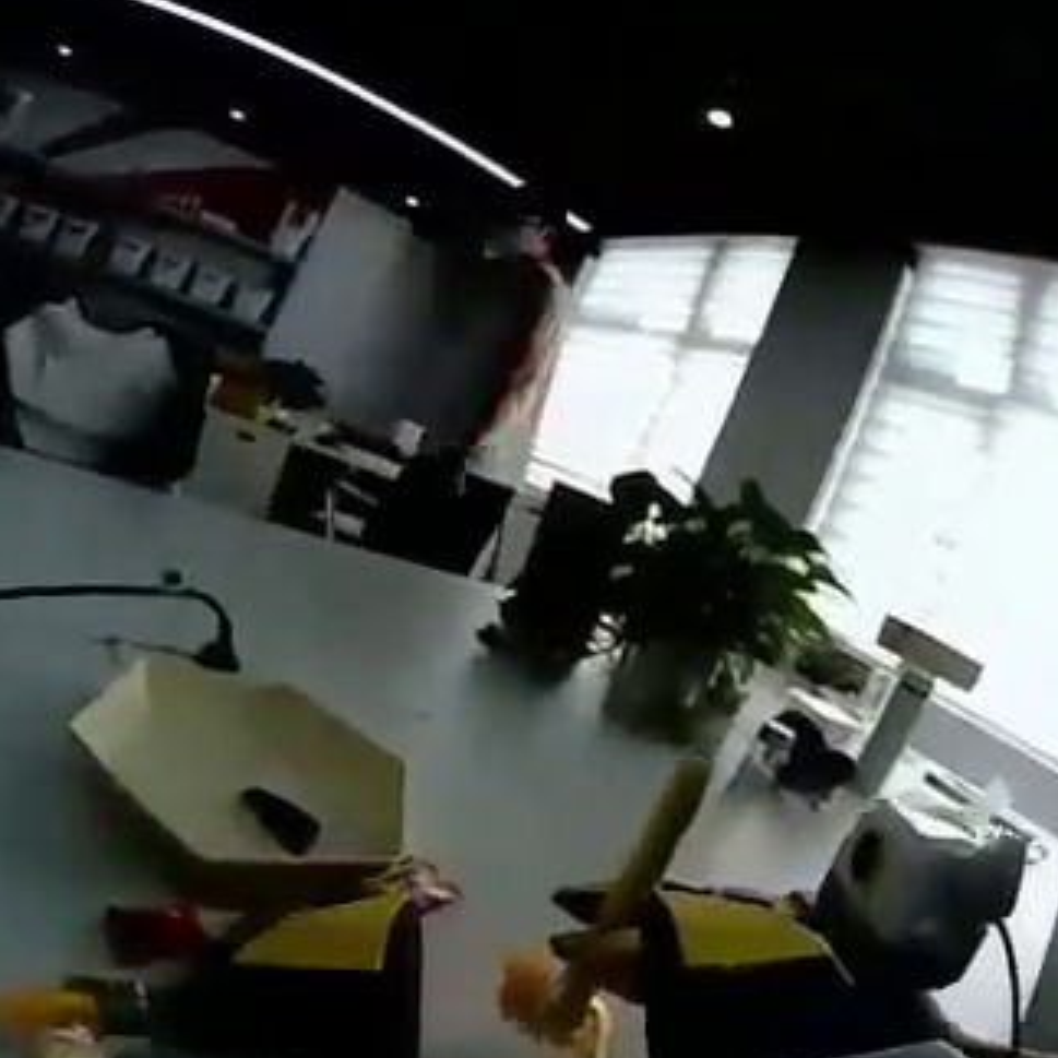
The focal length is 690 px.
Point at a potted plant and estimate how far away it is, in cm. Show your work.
Position in the image: (709, 601)
Opposite edges: (607, 605), (820, 618)
Span in the image = √((820 - 607)² + (618 - 605)²) = 213 px
True span ≈ 30.5 cm
Distance = focal length × true span / span in the image = 690 × 30.5 / 213 = 98.8 cm
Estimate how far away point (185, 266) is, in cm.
388.5
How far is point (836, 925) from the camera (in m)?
0.255
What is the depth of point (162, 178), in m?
3.640
